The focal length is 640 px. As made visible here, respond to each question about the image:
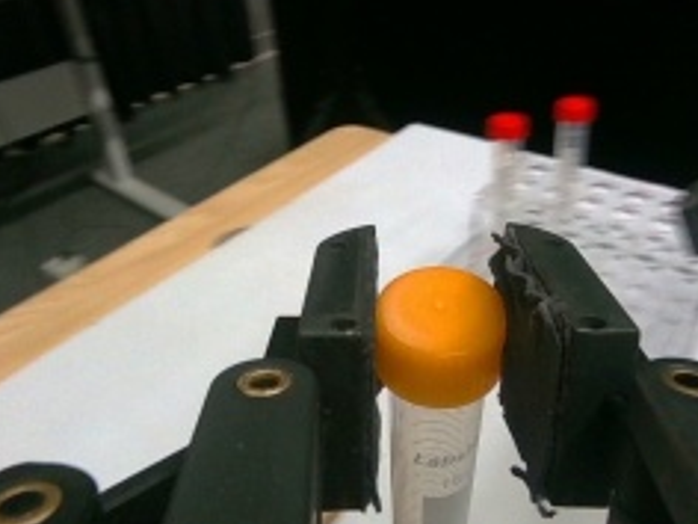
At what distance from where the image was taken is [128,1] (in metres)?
2.192

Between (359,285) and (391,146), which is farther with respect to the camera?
(391,146)

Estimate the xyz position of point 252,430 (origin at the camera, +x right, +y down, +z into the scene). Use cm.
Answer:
(-0.9, 1.7, 6.4)

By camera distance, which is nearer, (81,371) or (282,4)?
(81,371)

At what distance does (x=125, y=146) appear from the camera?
2.170 meters

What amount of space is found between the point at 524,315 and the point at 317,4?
1.451m

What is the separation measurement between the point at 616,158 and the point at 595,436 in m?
1.068

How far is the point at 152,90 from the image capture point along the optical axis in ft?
7.792

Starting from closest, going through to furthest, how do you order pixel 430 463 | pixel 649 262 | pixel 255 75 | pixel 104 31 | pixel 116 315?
pixel 430 463 → pixel 649 262 → pixel 116 315 → pixel 104 31 → pixel 255 75

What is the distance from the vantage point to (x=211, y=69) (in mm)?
2552

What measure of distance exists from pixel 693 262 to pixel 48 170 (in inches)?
81.31

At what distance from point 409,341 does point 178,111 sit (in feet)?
8.111

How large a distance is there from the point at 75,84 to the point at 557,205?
1.636m

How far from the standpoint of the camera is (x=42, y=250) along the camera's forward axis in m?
1.690

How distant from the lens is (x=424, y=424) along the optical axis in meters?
0.094

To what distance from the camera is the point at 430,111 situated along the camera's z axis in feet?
4.384

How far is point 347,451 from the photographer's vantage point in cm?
7.9

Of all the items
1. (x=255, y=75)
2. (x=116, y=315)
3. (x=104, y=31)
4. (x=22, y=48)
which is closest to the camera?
(x=116, y=315)

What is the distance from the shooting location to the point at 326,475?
0.079m

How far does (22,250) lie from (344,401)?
1829mm

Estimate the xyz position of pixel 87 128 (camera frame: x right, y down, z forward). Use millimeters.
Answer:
(-915, -467, 2283)

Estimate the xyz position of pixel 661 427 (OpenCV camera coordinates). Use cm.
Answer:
(3.1, 1.7, 6.3)

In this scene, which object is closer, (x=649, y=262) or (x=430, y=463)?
(x=430, y=463)
